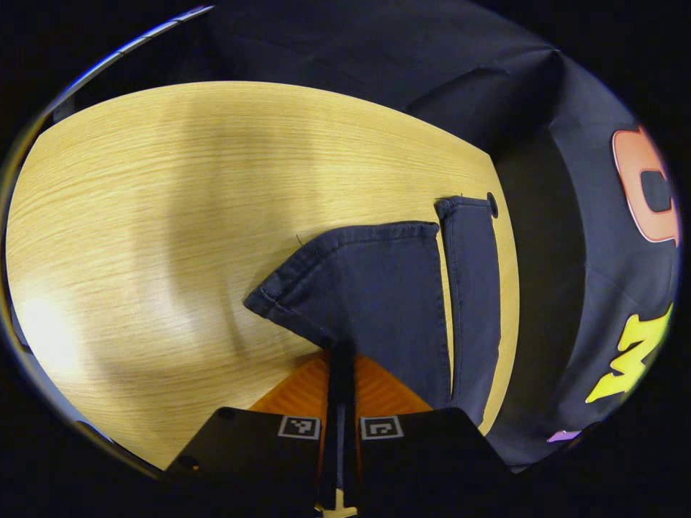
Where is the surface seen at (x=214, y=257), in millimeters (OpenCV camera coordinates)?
(-74, -1, 115)

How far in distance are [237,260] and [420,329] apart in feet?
0.565

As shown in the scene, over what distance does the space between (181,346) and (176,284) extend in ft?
0.132

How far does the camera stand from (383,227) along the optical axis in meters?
0.186

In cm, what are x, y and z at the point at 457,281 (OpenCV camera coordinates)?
(13.4, 3.0, 25.1)

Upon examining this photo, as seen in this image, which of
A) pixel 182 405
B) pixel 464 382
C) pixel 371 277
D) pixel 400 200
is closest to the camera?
pixel 182 405

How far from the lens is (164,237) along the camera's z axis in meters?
0.099

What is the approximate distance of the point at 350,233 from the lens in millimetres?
166

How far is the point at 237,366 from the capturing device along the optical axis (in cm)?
11.4

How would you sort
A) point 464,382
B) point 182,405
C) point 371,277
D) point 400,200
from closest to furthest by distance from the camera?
point 182,405 → point 371,277 → point 400,200 → point 464,382

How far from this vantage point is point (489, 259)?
321mm

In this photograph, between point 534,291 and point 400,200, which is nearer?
point 400,200

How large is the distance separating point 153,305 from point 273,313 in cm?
7.4

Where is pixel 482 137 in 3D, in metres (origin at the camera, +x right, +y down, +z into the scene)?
(0.352, -0.359, 0.439)

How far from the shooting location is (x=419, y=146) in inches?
9.68

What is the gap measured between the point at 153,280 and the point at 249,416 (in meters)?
0.093

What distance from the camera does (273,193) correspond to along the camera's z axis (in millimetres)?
139

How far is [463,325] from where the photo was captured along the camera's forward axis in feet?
0.839

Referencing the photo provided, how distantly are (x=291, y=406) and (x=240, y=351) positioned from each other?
0.179 ft

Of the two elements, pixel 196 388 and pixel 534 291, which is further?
pixel 534 291

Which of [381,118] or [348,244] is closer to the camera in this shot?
[348,244]

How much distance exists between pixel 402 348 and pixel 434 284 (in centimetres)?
8.0

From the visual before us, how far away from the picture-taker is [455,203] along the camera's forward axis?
0.260 meters
